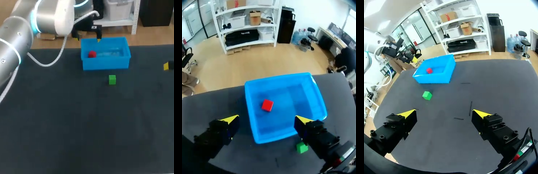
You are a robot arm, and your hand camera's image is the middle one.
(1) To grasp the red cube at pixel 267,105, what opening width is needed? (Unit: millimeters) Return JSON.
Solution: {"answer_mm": 30}
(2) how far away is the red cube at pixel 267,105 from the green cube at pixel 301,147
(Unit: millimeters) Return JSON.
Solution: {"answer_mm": 184}
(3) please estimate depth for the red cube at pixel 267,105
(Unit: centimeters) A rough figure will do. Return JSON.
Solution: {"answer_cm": 22}
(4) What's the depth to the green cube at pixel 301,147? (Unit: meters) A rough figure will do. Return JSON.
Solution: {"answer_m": 0.17}
